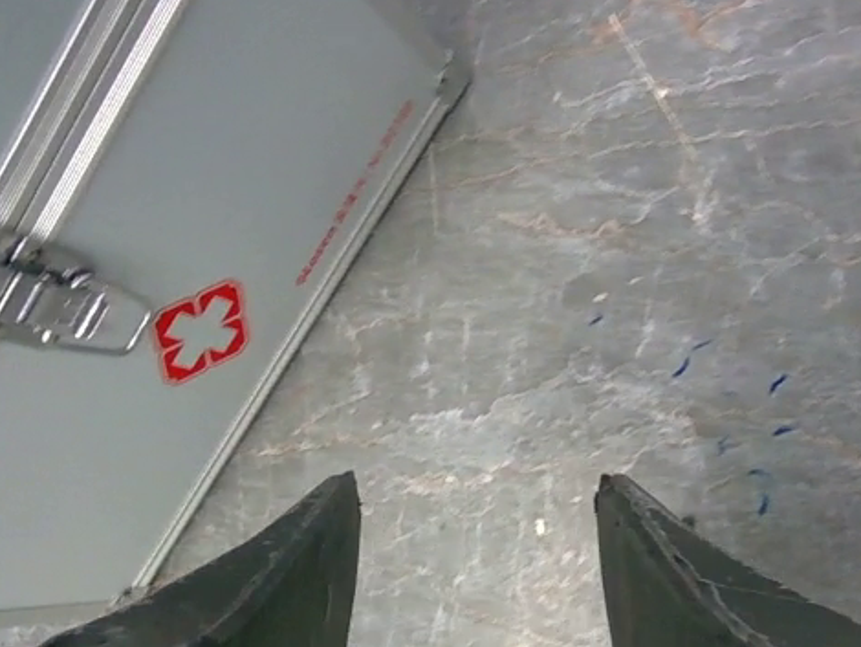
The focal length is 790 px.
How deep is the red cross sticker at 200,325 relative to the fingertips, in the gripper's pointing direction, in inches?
3.9
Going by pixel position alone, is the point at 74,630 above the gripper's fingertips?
no
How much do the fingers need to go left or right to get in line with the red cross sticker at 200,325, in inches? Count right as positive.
-3.6
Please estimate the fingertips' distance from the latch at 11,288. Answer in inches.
5.2
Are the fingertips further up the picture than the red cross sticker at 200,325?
no
